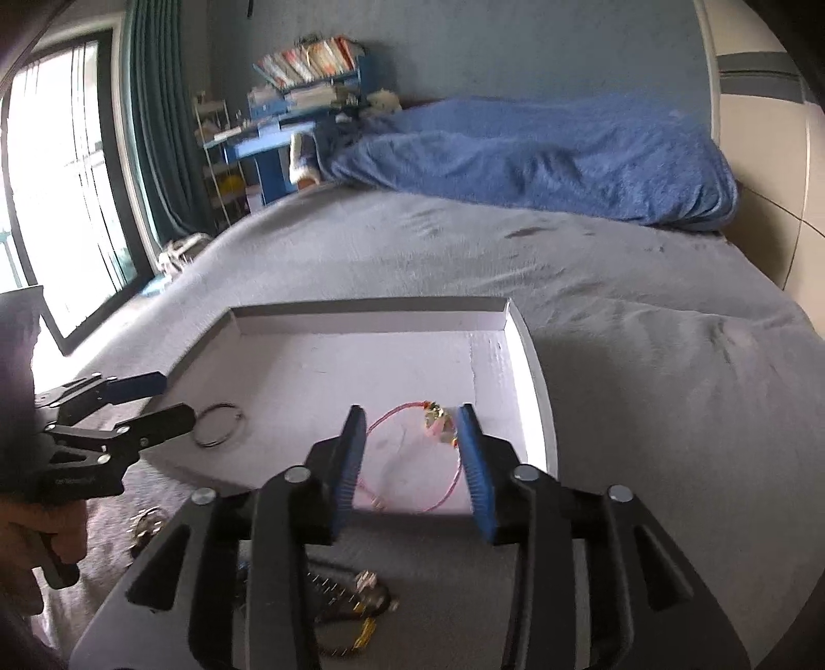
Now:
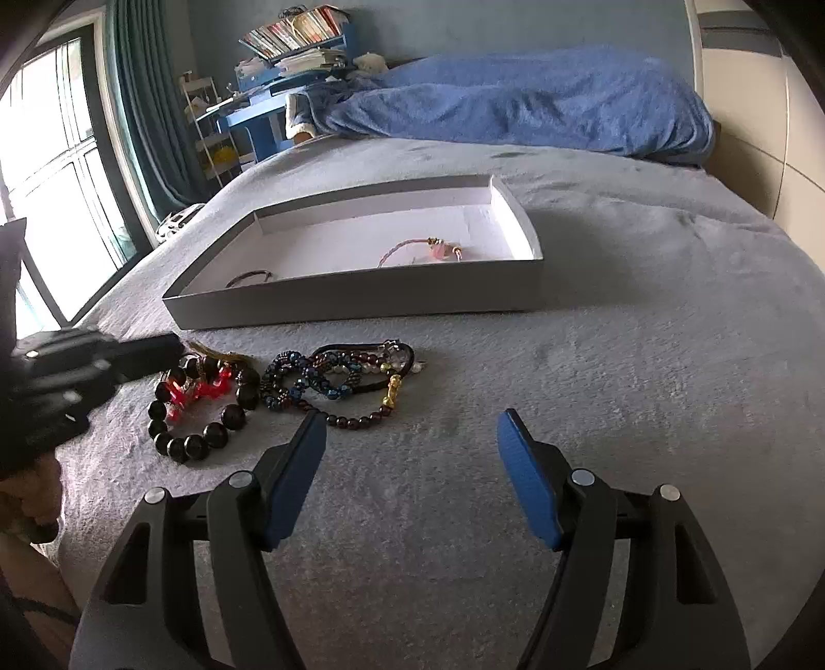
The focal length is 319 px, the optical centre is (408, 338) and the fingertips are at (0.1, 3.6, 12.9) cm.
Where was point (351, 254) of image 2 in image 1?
[333, 400]
